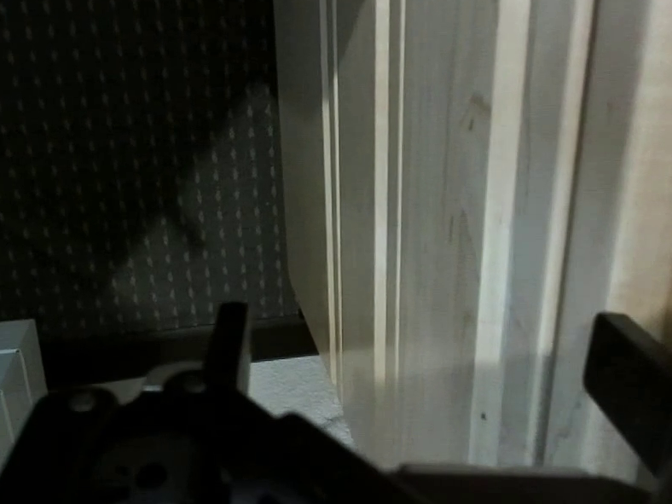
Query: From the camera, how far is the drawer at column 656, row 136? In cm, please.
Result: 15.1 centimeters
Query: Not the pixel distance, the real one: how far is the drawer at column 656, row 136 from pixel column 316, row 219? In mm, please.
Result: 438 millimeters
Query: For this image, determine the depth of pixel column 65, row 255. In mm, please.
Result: 831 millimeters
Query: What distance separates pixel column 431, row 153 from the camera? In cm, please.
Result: 27.7 centimeters
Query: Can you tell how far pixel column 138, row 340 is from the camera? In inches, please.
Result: 34.8 inches
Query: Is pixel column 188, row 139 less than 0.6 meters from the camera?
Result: No
